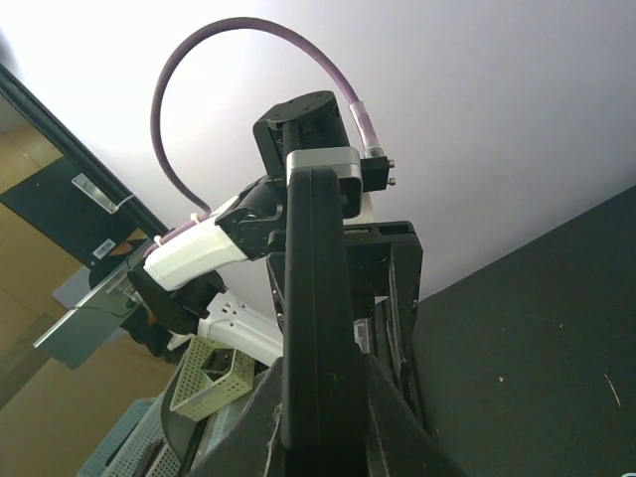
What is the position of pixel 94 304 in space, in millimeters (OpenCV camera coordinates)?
(-520, 154, 916)

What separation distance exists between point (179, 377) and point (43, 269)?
3.10 m

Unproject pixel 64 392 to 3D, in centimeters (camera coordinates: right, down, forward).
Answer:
(-184.2, 112.3, 283.4)

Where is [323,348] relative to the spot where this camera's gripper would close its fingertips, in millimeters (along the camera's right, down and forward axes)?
(-1, -13, -23)

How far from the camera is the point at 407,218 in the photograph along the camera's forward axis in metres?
0.77

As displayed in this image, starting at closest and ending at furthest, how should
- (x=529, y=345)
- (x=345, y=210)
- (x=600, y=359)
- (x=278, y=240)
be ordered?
(x=345, y=210), (x=278, y=240), (x=600, y=359), (x=529, y=345)

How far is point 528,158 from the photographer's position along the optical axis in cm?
69.0

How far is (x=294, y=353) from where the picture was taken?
2.83 inches

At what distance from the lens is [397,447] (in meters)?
0.06

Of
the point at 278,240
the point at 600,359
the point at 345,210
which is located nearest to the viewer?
the point at 345,210

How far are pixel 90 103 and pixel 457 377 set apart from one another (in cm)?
79.5

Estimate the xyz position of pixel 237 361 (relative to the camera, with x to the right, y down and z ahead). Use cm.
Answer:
(-18.7, 29.5, 94.4)

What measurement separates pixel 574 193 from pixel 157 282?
0.73 m

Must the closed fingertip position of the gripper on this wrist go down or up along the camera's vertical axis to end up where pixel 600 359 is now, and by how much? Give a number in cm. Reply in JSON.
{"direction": "down", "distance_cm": 11.4}

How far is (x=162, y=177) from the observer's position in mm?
782

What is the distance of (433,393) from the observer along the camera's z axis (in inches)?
23.53

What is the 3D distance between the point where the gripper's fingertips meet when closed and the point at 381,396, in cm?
2.3

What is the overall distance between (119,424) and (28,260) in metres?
2.64

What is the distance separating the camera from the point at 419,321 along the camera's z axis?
74.4 cm

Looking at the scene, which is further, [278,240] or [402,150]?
[402,150]

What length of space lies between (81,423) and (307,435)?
330.0cm

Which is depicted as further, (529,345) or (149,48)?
(149,48)

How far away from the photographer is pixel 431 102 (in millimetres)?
663

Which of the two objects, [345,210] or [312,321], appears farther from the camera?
[345,210]

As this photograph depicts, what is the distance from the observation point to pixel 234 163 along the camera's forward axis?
74.9 cm

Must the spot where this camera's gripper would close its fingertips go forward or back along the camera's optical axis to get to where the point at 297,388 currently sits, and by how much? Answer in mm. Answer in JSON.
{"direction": "back", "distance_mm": 27}

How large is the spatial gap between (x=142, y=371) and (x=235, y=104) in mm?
2939
